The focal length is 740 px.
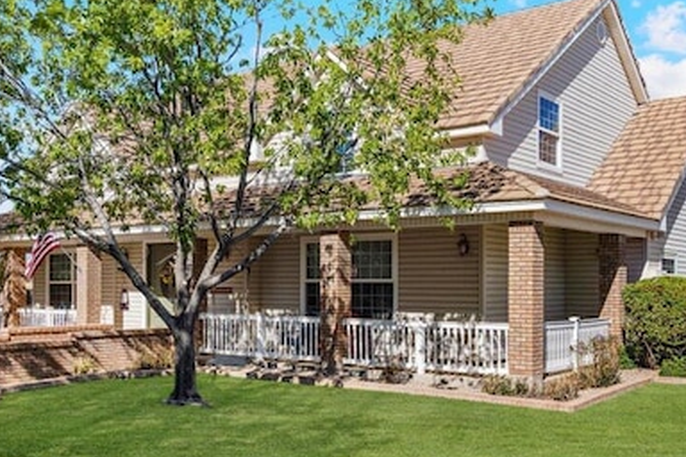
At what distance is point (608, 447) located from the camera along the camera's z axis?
8.96 meters

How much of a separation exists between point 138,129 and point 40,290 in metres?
16.0

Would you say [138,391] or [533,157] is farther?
[533,157]

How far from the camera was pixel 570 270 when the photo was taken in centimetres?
1888

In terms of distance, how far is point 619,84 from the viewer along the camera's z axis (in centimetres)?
2150

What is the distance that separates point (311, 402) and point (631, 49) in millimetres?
14752

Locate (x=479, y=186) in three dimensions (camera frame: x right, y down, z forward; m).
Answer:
(2.56, -0.78, 13.98)

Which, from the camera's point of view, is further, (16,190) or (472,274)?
(472,274)

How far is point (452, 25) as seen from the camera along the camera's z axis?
12372 millimetres

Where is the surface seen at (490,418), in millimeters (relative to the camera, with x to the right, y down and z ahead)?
(2204, 2843, 10903)

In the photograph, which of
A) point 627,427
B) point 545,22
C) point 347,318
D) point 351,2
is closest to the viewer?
point 627,427

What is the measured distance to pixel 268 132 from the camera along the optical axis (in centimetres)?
1198

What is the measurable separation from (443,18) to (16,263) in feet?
55.0

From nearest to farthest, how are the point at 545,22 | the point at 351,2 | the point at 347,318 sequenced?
the point at 351,2 → the point at 347,318 → the point at 545,22

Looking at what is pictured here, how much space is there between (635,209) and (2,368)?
1442 centimetres

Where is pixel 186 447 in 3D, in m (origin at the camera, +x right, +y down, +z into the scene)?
(-1.92, 2.68, 8.96)

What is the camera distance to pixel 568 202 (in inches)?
529

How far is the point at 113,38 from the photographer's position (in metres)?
10.3

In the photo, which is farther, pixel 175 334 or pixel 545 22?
pixel 545 22

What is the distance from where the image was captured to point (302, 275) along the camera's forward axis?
19035mm

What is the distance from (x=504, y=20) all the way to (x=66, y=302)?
16.5m

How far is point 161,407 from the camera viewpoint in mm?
11881

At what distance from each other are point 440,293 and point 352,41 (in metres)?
7.00
